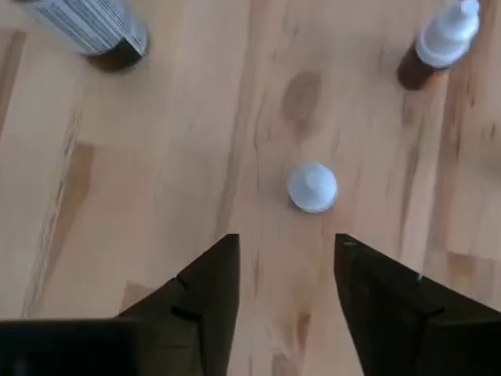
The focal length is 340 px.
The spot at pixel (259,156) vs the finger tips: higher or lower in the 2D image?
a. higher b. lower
a
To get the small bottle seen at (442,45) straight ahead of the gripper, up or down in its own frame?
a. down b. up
b
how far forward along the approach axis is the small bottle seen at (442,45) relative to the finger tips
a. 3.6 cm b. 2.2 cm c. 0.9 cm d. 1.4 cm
a
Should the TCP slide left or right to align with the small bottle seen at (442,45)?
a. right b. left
a
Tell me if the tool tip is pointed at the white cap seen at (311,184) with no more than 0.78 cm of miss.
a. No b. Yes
a
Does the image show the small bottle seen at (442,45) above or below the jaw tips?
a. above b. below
a
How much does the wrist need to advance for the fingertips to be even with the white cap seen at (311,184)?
1.2 cm.
